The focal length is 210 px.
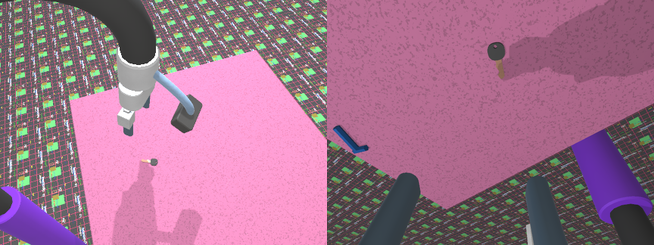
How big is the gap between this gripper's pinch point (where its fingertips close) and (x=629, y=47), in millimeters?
223

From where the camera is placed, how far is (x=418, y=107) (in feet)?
0.927

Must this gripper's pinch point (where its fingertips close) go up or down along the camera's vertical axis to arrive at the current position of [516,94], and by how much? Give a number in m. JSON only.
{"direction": "up", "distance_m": 0.074}

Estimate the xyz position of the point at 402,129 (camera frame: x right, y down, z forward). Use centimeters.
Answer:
(-12.8, 1.0, 30.6)

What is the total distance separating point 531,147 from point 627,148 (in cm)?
123.9

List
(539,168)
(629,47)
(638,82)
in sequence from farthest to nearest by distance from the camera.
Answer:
(539,168) → (638,82) → (629,47)

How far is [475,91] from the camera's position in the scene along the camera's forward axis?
266 mm

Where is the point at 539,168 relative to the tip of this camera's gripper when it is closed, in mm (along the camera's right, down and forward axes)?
(338, 272, 1291)

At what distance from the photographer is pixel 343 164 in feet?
4.788

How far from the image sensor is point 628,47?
227 millimetres

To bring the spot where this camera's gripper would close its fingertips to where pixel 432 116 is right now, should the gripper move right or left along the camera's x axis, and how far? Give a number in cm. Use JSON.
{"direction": "left", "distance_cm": 6.8}

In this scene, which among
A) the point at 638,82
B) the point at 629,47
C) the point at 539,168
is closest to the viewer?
the point at 629,47

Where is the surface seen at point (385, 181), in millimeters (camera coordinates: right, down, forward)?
(-770, 429, 1552)

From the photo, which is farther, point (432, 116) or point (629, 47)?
point (432, 116)

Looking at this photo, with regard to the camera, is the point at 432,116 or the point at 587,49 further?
the point at 432,116

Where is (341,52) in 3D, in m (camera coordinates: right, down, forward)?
(-0.170, -0.080, 0.241)

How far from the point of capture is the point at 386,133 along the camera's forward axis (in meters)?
0.312

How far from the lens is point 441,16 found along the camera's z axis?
0.707ft

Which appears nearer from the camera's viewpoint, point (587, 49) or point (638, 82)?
point (587, 49)

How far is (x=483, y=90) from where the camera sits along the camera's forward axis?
265 mm

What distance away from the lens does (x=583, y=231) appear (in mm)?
1892

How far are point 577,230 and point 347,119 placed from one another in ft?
6.914

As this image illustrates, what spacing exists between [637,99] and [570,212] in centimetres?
170.7

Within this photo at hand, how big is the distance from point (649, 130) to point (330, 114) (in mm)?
1444

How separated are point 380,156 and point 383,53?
17.7 cm

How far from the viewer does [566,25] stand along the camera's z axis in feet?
0.710

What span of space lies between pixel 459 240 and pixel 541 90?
86.79 inches
